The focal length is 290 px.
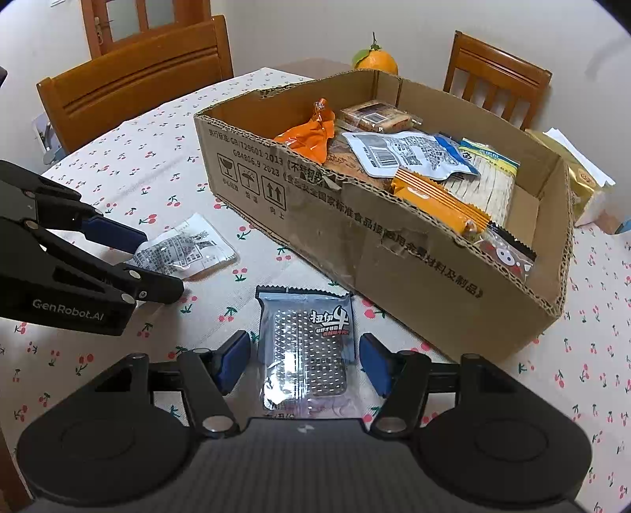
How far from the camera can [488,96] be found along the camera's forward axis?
0.786 meters

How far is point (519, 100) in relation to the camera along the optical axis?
70.8 cm

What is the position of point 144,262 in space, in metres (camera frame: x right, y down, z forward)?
(-0.110, -0.006, 0.180)

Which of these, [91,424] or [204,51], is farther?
[204,51]

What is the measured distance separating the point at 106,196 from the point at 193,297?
174 mm

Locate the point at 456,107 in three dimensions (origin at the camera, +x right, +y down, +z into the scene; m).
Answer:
(0.169, -0.182, 0.260)

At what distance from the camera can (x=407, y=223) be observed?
11.7 cm

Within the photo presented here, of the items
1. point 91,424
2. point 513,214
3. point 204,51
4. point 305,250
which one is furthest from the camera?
point 204,51

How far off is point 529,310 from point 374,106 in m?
0.284

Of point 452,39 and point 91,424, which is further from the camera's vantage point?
point 452,39

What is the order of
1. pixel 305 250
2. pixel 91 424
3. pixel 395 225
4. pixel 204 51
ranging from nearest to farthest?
pixel 91 424 < pixel 395 225 < pixel 305 250 < pixel 204 51

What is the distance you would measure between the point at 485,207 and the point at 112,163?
0.393 metres

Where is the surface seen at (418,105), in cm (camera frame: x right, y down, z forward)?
(13.4, -19.5, 29.1)

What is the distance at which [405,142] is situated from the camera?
0.233 meters

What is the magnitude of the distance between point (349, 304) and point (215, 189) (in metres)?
0.146

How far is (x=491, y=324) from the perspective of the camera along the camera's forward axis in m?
0.113

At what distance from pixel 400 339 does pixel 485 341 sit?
0.053 meters

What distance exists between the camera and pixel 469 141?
0.828 ft

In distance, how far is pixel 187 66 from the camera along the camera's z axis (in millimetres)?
438

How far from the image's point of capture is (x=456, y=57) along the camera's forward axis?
75.2 centimetres

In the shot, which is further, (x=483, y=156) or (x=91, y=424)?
(x=483, y=156)

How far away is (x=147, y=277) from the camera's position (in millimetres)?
141

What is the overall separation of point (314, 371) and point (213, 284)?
0.092 m
